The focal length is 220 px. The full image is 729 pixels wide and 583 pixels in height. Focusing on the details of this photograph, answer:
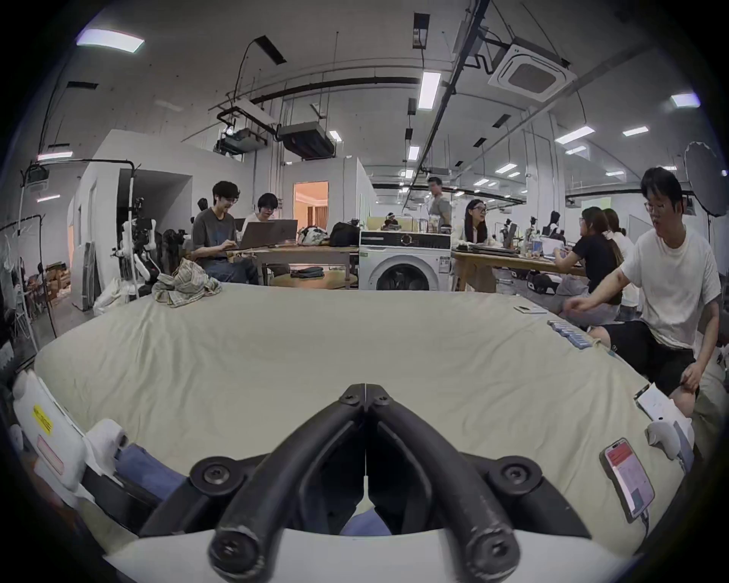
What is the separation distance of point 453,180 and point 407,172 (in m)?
1.852

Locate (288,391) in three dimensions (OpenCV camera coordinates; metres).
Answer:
(-0.130, 0.171, 0.329)

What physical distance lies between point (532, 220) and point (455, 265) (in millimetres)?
4352

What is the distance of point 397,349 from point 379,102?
735.1 cm

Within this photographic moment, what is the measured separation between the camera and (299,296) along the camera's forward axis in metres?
0.898

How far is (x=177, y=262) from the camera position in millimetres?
3389

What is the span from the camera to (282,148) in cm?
533.0

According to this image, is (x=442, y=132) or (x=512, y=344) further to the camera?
(x=442, y=132)

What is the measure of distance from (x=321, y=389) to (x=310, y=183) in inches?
264.29

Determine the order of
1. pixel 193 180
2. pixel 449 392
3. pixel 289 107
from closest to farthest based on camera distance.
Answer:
pixel 449 392
pixel 193 180
pixel 289 107

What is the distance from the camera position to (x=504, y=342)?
495 millimetres

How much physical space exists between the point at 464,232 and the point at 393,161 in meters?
6.698

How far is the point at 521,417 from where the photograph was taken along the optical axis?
0.823ft

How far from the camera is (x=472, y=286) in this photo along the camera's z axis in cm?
189.9

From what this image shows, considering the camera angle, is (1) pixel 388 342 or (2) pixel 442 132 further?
(2) pixel 442 132

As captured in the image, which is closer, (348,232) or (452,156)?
(348,232)

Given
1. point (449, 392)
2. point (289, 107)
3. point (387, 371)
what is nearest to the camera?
point (449, 392)

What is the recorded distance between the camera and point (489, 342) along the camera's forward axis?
0.500 m

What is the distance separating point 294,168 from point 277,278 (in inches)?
211.81

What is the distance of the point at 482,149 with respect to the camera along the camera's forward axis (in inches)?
252.22

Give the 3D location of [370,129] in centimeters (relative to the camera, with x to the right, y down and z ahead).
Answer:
(22.9, -578.8, 628.2)

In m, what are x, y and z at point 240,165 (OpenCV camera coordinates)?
(-3.497, -3.589, 4.791)

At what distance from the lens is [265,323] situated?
1.939 ft
